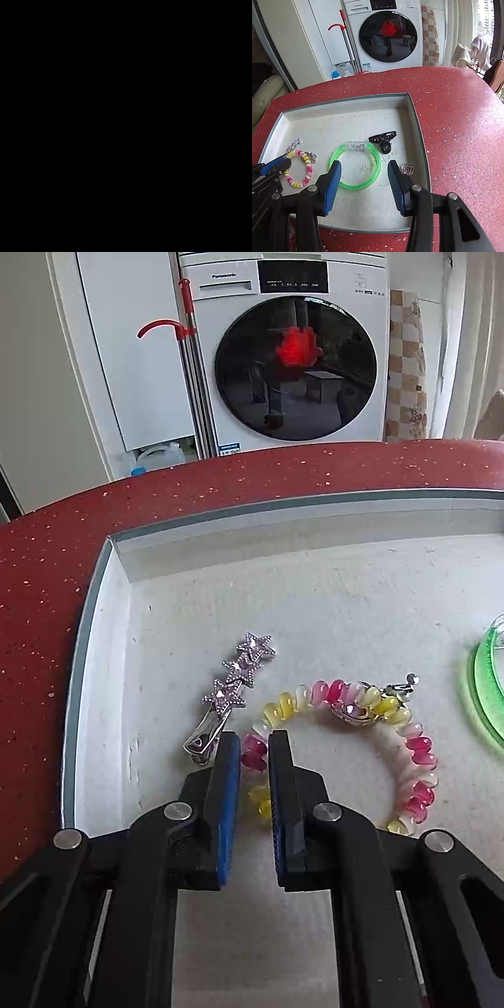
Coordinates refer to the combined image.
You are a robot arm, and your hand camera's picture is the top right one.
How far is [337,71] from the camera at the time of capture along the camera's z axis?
110.9 centimetres

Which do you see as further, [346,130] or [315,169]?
[346,130]

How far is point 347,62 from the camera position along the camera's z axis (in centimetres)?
109.5

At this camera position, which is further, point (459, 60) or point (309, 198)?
point (459, 60)

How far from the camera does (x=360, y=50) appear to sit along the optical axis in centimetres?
97.2

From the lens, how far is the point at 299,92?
35.5 cm

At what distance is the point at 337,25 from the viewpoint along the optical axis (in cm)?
63.0

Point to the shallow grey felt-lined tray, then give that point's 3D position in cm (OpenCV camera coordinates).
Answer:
[415,123], at (5.7, -0.4, 18.7)

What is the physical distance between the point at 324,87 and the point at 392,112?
227 millimetres

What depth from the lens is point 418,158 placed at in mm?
168

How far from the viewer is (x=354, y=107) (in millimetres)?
246

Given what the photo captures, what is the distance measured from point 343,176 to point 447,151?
0.166 meters

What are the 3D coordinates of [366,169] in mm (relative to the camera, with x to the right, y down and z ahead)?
(-16, 63, 177)

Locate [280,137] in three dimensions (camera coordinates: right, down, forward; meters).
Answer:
(-0.224, 0.025, 0.233)

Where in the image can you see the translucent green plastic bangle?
(356, 166)

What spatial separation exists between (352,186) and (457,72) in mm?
412

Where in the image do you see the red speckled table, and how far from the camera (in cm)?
[471, 135], 19.2 cm

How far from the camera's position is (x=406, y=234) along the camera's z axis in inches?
4.59

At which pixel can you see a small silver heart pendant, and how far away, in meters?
(408, 169), 0.167 meters

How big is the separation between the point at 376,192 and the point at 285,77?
1085 mm

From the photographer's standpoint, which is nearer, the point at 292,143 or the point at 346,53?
the point at 292,143
